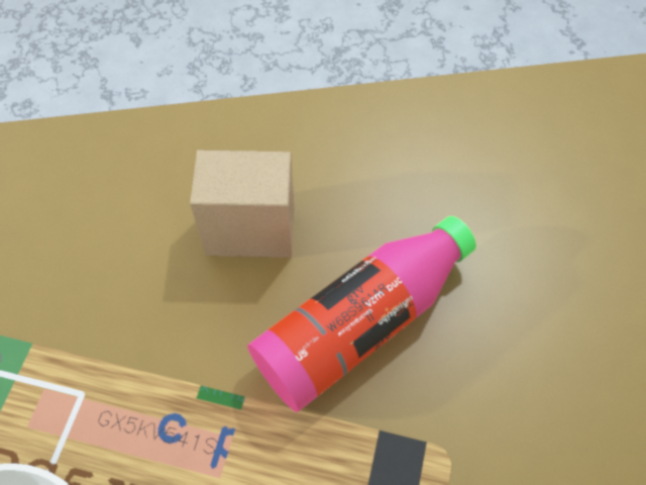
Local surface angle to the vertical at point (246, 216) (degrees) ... 0°
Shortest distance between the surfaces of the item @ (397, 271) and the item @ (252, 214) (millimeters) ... 45 millimeters
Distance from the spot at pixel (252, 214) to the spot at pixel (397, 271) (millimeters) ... 100 millimeters
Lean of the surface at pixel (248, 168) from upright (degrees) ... 90°
